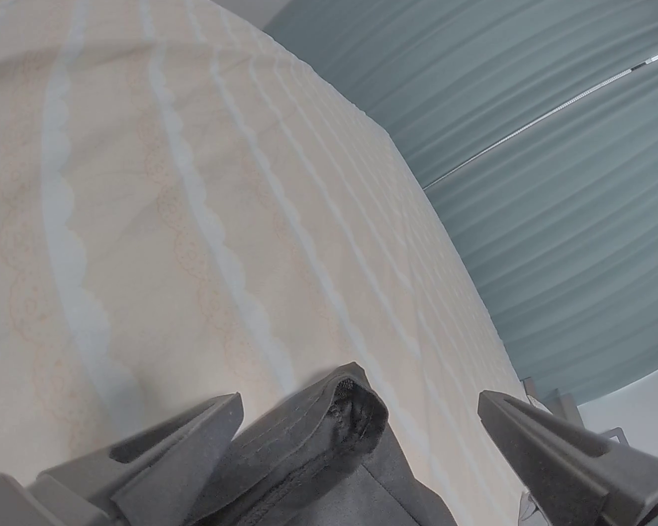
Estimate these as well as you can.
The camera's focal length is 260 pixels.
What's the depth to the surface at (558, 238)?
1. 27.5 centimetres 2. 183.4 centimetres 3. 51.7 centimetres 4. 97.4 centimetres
4.
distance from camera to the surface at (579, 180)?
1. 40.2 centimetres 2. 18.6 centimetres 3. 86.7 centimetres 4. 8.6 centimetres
3.
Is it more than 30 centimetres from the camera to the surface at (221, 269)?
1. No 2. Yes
1.
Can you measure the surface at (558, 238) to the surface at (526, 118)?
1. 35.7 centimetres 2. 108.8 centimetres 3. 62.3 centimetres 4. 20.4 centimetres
3.
